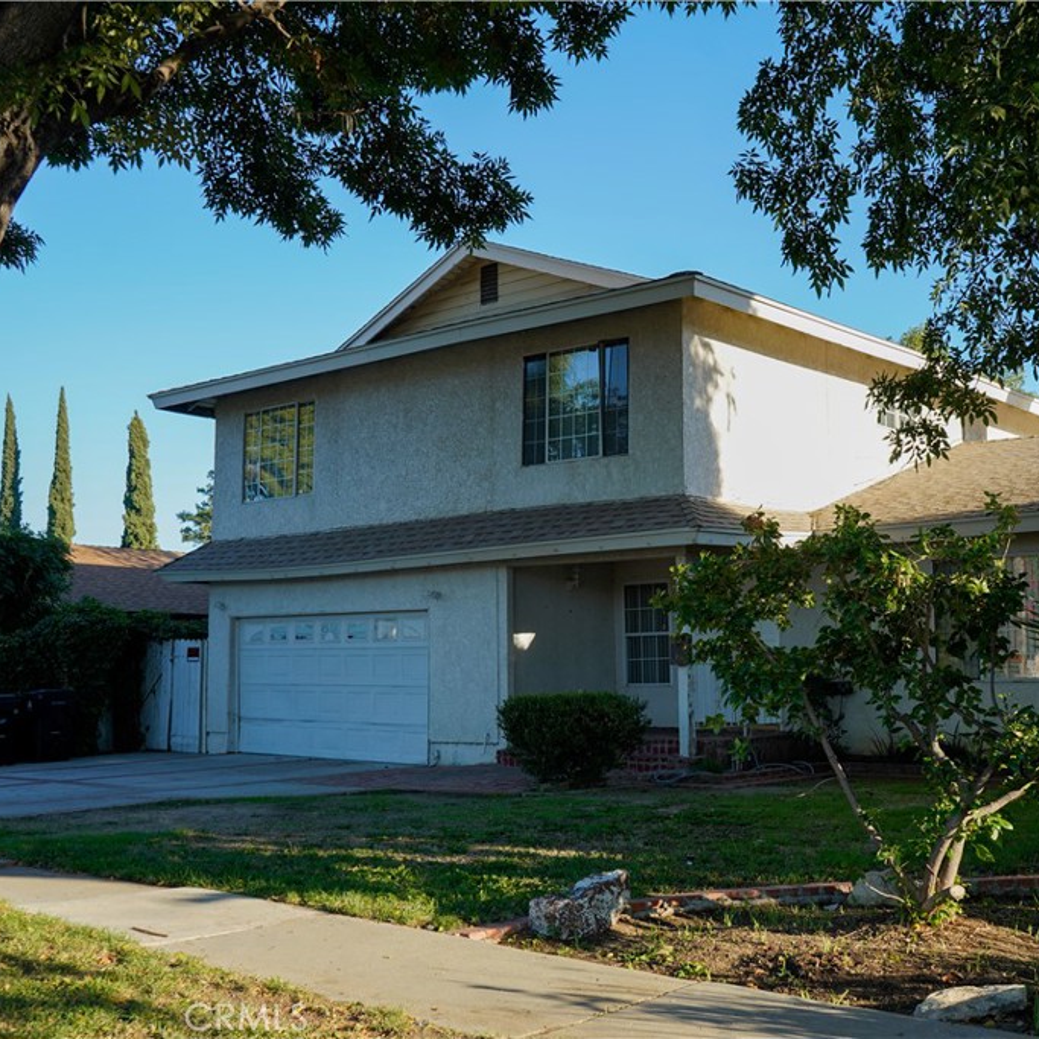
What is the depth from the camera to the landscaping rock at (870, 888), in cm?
786.3
